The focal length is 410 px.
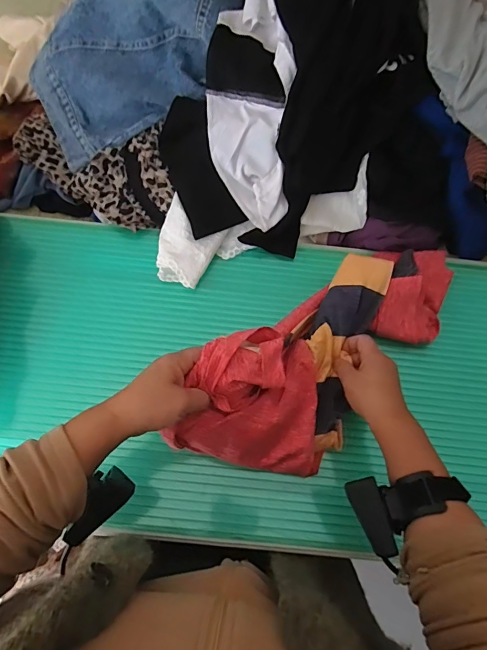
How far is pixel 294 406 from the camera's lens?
46.6 centimetres

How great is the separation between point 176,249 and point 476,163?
17.53 inches

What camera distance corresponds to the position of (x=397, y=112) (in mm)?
593

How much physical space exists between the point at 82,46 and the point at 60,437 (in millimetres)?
559

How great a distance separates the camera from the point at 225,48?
537mm

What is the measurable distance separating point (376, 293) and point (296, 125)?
253 millimetres

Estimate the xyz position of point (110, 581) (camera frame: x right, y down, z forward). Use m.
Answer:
(-0.081, 0.156, 0.248)

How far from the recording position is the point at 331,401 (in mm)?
505

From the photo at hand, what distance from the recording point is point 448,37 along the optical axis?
552 mm

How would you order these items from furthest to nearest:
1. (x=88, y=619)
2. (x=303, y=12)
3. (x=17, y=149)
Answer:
(x=17, y=149)
(x=303, y=12)
(x=88, y=619)

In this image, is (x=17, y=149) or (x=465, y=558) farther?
(x=17, y=149)

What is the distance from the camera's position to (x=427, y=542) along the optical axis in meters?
0.348

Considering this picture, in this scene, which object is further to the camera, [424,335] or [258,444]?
[424,335]

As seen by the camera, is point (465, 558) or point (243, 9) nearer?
point (465, 558)

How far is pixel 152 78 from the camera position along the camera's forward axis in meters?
0.595

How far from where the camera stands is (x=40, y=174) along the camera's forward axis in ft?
2.262

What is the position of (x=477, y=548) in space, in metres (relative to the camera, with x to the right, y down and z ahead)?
(0.189, 0.181, 0.329)

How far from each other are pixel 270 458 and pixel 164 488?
0.438ft

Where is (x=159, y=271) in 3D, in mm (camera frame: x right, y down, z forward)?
(-125, -80, 603)

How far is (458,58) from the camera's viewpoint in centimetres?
54.5

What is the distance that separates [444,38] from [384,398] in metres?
0.499

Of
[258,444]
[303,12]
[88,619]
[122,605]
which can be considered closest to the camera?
[88,619]

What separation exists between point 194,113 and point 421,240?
38.5cm
